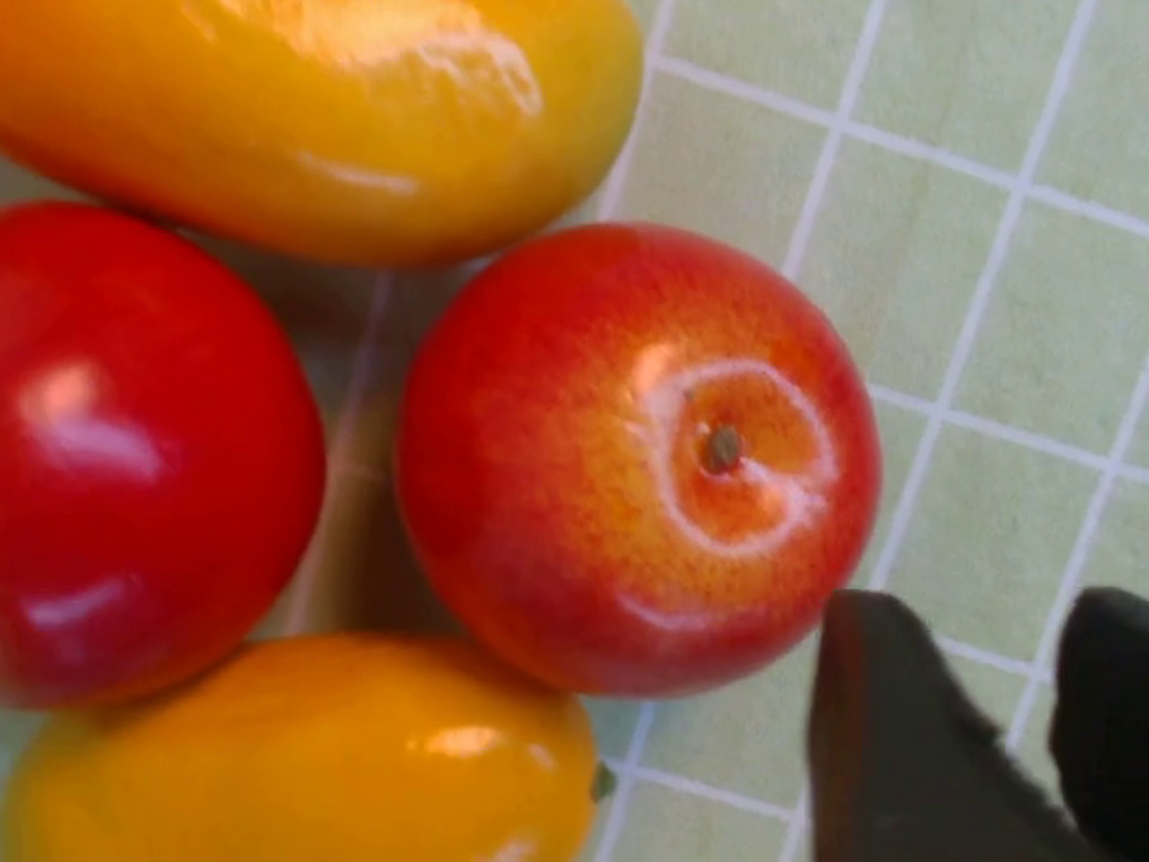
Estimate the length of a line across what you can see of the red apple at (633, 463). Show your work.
Actual span ≈ 7.6 cm
Opposite edges: (496, 650), (775, 272)
Span in pixels = √((775 - 496)² + (650 - 272)²) = 470 px
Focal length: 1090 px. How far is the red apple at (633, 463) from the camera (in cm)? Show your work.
Depth = focal length × actual span / span in pixels = 1090 × 7.6 / 470 = 17.6 cm
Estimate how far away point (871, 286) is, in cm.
22.6
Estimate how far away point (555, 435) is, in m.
0.16
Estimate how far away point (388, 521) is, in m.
0.23
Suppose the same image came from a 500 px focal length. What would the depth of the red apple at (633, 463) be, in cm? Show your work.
Depth = focal length × actual span / span in pixels = 500 × 7.6 / 470 = 8.1 cm
